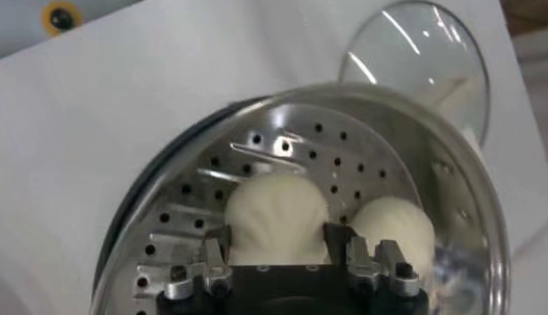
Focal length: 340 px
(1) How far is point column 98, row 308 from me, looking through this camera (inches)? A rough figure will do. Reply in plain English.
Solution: Approximately 8in.
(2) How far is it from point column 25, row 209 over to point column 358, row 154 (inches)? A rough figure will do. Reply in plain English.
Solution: ~13in
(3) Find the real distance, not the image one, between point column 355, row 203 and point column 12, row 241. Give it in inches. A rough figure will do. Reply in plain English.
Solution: Looks like 13in.
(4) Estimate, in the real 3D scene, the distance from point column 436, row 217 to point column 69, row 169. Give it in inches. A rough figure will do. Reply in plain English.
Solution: Roughly 14in in a straight line.
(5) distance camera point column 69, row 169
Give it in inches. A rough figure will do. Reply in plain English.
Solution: About 13in.
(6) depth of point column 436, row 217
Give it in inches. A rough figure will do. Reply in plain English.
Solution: 12in or so.
